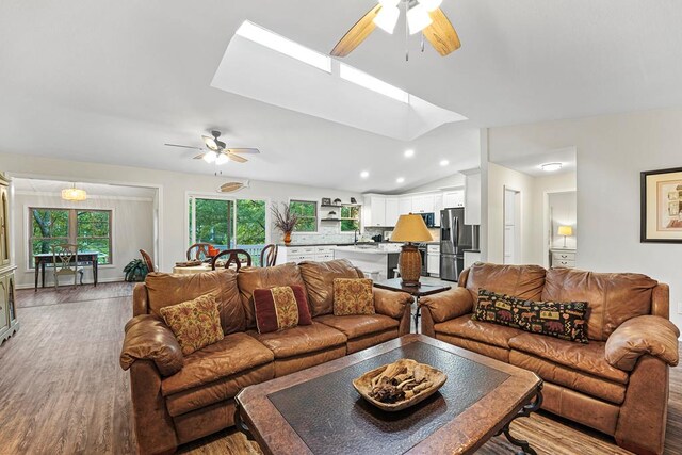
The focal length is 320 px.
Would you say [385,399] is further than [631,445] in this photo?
No

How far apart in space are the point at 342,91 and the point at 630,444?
14.2ft

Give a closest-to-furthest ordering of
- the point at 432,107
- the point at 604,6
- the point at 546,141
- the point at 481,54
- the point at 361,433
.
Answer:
the point at 361,433 < the point at 604,6 < the point at 481,54 < the point at 546,141 < the point at 432,107

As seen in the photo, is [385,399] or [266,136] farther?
[266,136]

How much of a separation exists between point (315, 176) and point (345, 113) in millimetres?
2847

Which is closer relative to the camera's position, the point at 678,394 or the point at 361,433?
the point at 361,433

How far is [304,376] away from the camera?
1.62 m

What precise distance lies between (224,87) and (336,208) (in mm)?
5430

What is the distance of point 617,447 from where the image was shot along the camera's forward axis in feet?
5.91

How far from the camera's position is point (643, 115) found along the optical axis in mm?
3434

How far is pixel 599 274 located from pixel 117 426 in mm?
3615

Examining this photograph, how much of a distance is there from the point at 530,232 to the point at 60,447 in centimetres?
716

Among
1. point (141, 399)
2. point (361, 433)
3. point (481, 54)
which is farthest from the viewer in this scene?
point (481, 54)

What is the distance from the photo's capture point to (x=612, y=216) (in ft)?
11.9

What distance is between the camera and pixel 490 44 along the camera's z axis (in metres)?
2.58

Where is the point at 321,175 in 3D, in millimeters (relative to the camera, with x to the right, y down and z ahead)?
(-448, -1187, 7242)

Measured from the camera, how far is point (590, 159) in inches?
148

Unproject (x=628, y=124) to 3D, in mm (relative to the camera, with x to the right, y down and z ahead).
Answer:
(3178, -1144, 3523)

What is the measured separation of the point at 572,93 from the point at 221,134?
4368 millimetres

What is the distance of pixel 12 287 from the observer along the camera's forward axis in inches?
148

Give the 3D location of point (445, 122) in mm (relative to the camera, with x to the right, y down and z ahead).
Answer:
(1531, -1539, 4645)

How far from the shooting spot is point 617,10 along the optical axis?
216cm

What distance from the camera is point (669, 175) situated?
130 inches
